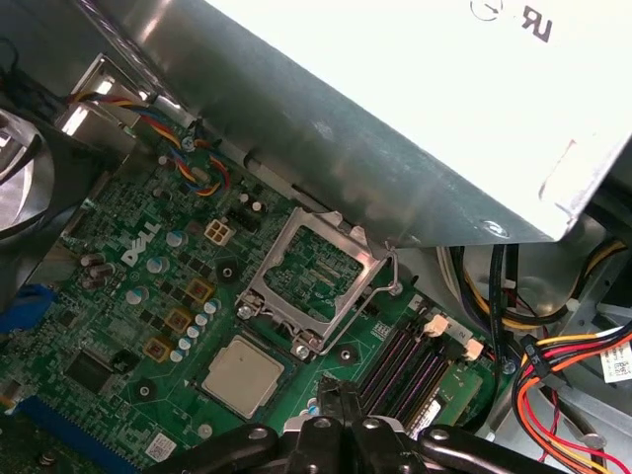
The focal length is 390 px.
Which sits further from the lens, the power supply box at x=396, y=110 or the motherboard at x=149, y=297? motherboard
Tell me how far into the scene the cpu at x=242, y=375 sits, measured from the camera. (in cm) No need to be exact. 20
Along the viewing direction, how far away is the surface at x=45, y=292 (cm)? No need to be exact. 20
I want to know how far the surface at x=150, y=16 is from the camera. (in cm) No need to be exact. 10
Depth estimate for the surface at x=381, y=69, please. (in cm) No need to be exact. 7
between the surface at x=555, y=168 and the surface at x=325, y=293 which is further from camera surface at x=325, y=293
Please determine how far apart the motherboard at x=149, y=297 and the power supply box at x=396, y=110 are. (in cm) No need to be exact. 18
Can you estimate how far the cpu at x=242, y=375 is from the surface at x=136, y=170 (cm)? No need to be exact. 12
